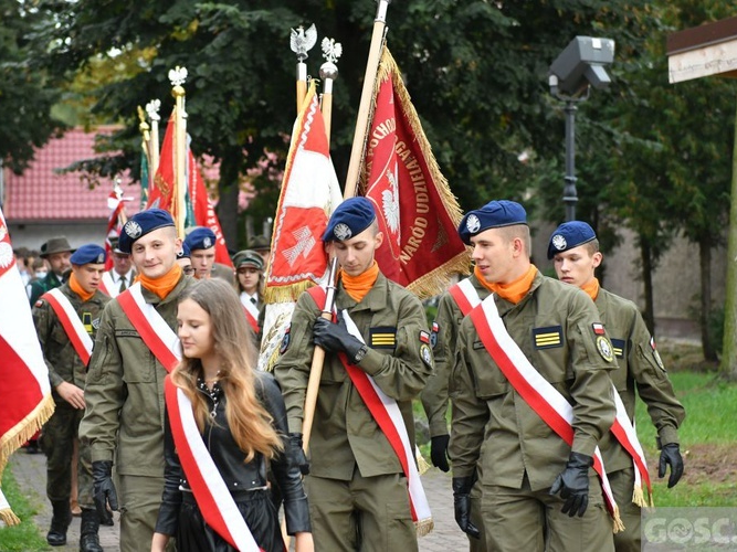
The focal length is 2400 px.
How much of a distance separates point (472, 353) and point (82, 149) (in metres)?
63.4

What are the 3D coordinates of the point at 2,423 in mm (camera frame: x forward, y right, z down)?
(9823, -1499, 605)

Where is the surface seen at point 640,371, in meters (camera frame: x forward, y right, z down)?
(12.96, 1.47, 0.52)

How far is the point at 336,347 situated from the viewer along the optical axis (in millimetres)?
11598

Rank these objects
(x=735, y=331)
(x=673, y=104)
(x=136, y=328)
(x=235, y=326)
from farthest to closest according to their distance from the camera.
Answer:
(x=673, y=104), (x=735, y=331), (x=136, y=328), (x=235, y=326)

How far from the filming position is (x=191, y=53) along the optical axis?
3340 centimetres

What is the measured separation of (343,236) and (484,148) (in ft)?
80.7

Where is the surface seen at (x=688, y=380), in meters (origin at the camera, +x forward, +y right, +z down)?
(37.49, 5.01, 1.63)

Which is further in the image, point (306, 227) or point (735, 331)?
point (735, 331)

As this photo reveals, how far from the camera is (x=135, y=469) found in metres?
12.2

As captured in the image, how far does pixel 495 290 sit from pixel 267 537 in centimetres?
279

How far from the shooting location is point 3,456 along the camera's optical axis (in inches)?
379

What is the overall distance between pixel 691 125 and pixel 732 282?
7.30 m

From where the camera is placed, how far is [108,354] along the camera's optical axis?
12.3 metres

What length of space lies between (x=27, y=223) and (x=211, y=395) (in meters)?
64.3

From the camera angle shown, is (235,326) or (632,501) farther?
(632,501)

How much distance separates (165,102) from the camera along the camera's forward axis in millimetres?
34715

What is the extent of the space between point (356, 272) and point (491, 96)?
74.7 feet

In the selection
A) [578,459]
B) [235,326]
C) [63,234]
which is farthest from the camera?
[63,234]

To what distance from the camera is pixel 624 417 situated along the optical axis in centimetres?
1247

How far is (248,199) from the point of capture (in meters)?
56.4

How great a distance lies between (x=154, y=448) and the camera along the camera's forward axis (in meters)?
12.2

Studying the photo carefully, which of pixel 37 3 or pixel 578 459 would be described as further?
pixel 37 3
